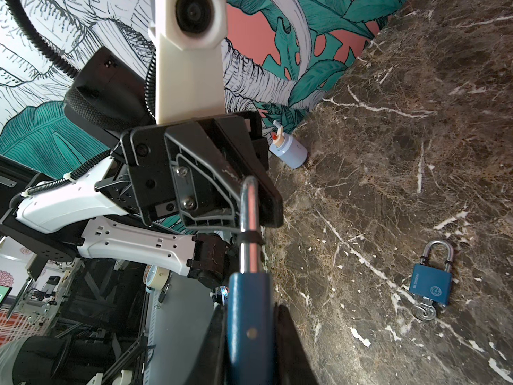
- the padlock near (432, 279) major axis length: 7.3 centimetres.
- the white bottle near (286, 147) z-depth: 53.4 centimetres.
